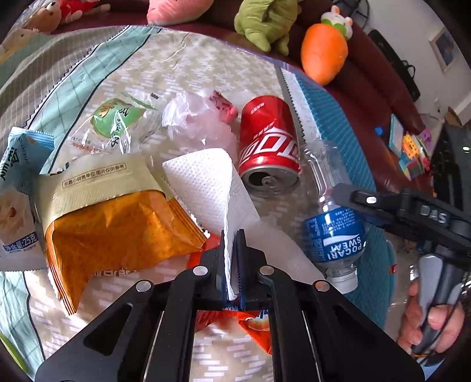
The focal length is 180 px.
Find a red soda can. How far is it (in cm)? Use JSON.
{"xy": [268, 146], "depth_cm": 13.8}
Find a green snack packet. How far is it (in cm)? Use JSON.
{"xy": [115, 123], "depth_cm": 11.0}
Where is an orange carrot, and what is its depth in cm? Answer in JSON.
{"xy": [323, 55], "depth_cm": 54.2}
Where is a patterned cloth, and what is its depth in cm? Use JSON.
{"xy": [205, 73], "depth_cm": 23.0}
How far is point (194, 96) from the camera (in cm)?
12.1
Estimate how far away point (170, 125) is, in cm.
11.6
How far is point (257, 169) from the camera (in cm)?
13.9
